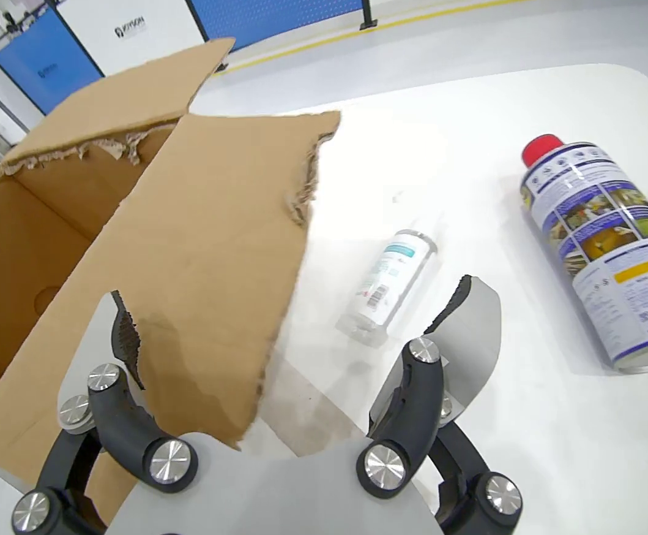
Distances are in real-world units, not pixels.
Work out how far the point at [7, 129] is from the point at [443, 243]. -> Approx. 4986 mm.
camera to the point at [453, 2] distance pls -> Approx. 2183 mm.
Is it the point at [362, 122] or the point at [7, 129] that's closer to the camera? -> The point at [362, 122].
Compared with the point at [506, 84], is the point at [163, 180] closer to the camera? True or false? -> True.
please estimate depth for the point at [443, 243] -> Approx. 288 mm.
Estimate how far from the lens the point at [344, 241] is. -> Approx. 314 mm.
